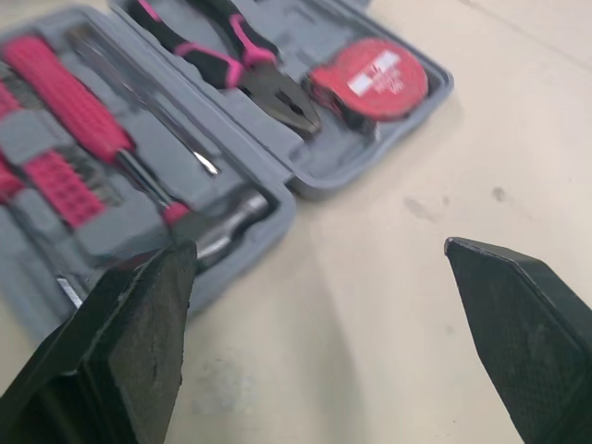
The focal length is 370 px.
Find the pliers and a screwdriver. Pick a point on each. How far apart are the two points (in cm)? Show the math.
Pliers: pixel (255, 76), depth ≈ 20.4 cm
Screwdriver: pixel (79, 110), depth ≈ 18.4 cm
Difference in the image plane ≈ 9.1 cm
Depth difference = 20.4 - 18.4 = 2.0 cm
Distance = sqrt(difference in the image plane^2 + depth difference^2) = sqrt(9.1^2 + 2.0^2) = 9.3 cm
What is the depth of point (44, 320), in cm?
13.9
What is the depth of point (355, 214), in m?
0.173
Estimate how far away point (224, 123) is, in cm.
18.2
